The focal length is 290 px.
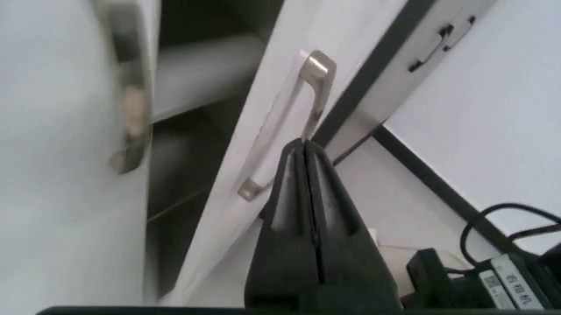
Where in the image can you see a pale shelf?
(206, 74)

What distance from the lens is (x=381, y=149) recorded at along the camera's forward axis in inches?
56.36

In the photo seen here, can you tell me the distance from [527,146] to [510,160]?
0.250 ft

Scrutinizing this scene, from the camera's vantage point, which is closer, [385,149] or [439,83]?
[439,83]

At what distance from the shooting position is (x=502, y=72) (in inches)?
38.50

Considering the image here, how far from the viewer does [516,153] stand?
1064mm

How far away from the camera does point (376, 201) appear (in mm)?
1232

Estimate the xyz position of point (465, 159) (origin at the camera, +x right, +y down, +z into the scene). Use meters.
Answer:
(0.795, -0.005, 1.194)

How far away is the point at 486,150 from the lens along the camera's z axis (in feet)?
3.698

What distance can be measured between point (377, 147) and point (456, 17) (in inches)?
32.40

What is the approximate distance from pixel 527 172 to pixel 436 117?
383 mm

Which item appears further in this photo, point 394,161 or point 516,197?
point 394,161

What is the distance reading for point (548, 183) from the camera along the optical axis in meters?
1.038

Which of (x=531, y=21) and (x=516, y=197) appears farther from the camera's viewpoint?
(x=516, y=197)

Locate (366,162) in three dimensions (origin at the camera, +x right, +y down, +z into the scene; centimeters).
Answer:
(41.9, 0.6, 134.0)

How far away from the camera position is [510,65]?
956 mm

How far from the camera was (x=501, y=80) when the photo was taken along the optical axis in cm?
99.0

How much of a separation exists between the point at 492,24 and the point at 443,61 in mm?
182
